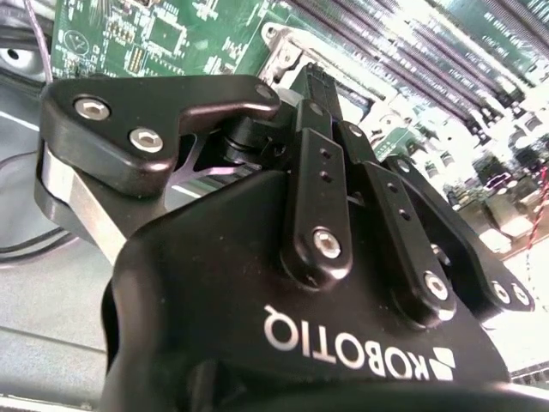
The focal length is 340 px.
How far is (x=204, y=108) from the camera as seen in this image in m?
0.089

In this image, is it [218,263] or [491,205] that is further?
[491,205]

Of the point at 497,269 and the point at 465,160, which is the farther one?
the point at 465,160

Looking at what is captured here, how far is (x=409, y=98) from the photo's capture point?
0.626ft

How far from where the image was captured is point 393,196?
0.088 meters

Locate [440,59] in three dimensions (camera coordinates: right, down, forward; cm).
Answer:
(8.5, -7.4, 17.3)

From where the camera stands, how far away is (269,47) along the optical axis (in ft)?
0.570

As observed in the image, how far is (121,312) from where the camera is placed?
52 millimetres

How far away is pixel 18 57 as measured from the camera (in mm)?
198

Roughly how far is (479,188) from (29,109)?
0.303 m

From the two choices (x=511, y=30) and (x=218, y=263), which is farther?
(x=511, y=30)

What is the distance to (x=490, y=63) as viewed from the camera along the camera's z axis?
174 mm

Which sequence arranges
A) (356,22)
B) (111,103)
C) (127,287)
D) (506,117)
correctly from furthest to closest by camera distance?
(506,117) → (356,22) → (111,103) → (127,287)

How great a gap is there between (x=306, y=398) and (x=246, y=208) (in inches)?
1.46

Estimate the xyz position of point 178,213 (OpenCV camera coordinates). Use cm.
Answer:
(-1.8, 0.1, 6.3)

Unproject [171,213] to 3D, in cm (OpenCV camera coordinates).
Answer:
(-1.9, 0.1, 6.4)

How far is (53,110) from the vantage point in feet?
0.216

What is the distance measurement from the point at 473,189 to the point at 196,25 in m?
0.207

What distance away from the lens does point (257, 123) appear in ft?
0.334

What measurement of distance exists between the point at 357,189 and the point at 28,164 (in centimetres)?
18.9

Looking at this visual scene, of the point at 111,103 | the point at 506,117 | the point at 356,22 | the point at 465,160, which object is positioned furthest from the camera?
the point at 465,160

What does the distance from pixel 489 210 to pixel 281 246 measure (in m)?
0.229

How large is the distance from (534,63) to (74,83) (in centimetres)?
21.1
